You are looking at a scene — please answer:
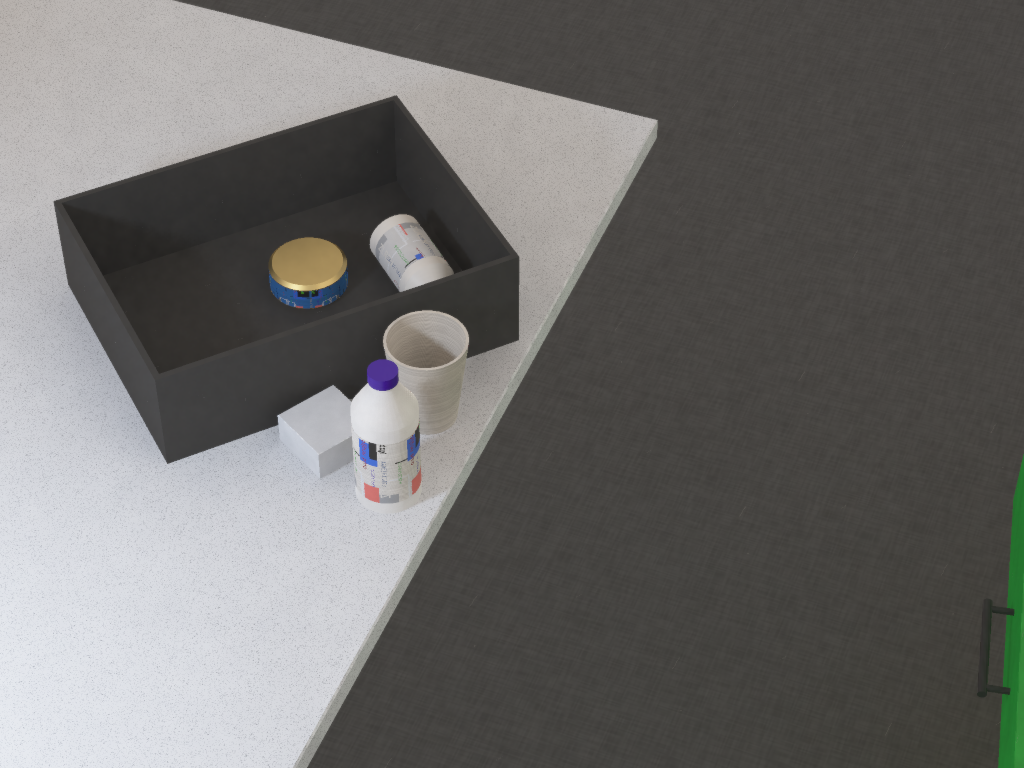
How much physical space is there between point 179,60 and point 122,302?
0.432 m

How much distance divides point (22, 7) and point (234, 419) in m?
0.810

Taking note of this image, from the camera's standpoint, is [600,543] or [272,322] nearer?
[272,322]

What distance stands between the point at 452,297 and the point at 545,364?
3.507ft

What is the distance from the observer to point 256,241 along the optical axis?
2.629 meters

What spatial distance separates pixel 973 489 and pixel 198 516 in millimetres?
1367

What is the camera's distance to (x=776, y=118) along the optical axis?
12.799 feet

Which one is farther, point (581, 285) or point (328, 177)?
point (581, 285)

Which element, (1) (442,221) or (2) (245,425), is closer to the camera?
(2) (245,425)

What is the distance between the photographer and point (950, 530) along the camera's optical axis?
10.710 ft

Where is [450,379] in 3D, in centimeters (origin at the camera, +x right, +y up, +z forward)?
(-6.2, 0.5, 236.5)

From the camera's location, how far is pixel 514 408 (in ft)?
11.247

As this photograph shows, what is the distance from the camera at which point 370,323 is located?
2399 mm

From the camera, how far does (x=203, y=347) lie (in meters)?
2.509

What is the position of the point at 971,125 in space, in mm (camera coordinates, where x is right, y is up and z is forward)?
(756, 426, 3890)

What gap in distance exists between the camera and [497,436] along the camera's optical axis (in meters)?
3.388

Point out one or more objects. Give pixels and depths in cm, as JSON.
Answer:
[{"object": "cup", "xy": [430, 364], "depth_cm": 243.9}]

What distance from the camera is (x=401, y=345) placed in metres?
2.410
